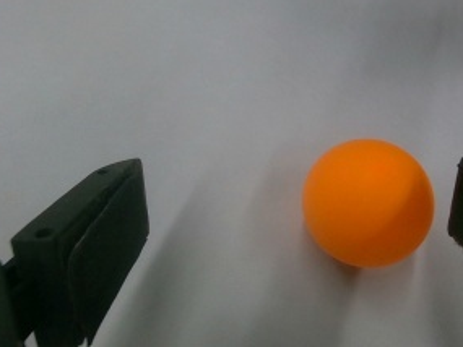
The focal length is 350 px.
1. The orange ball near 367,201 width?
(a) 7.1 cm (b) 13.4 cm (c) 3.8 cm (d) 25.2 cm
c
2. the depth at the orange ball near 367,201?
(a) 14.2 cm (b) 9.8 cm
b
